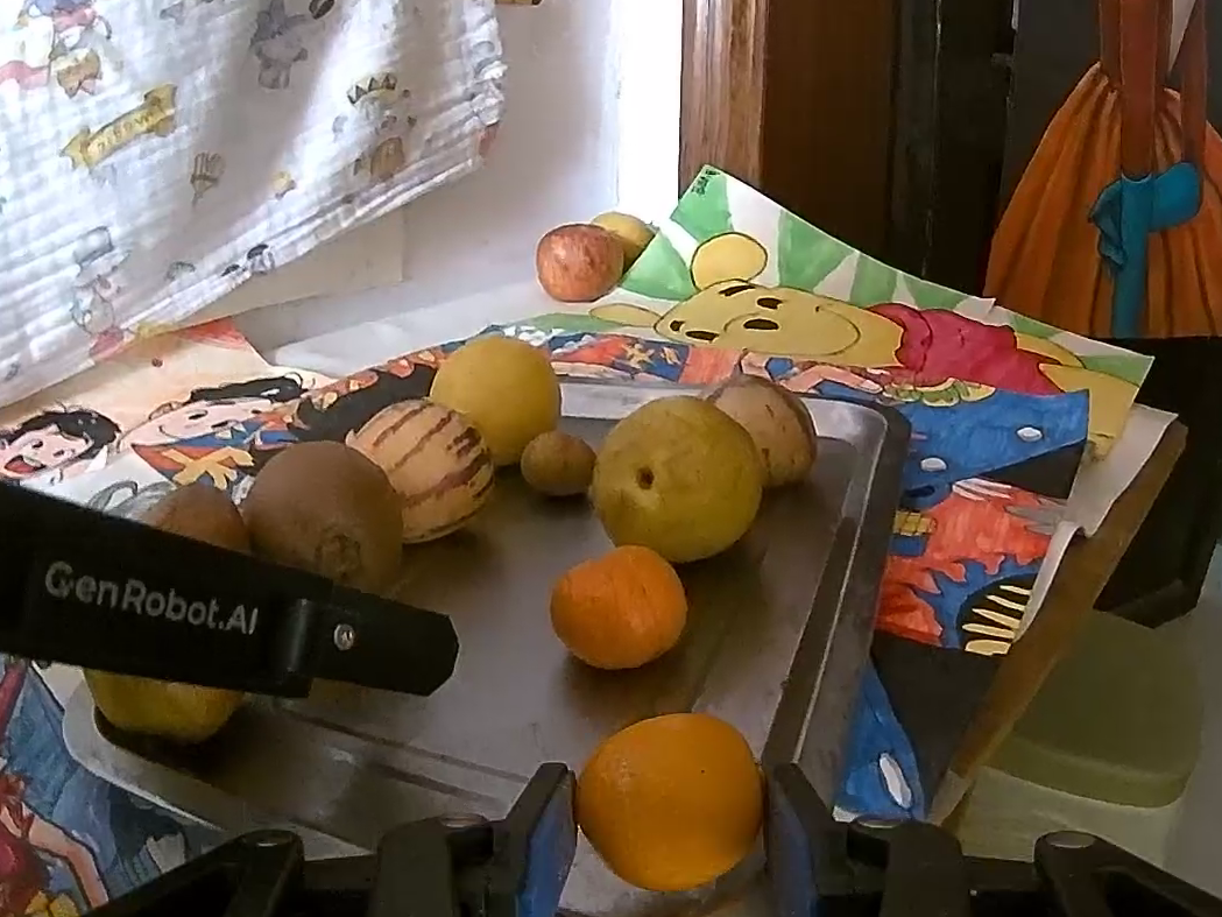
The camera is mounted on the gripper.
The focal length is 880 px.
(1) Would you say the orange at 669,795 is wider than 10 millimetres? Write 1 for yes and 0 for no.
Solution: 1
(2) From the camera's view, does the striped tan fruit at 436,459 sit to the right or to the left of the printed cloth at 164,33?
Solution: right
(3) In the frame, which way do you look from the striped tan fruit at 436,459 to find the printed cloth at 164,33: down or up?
Solution: up
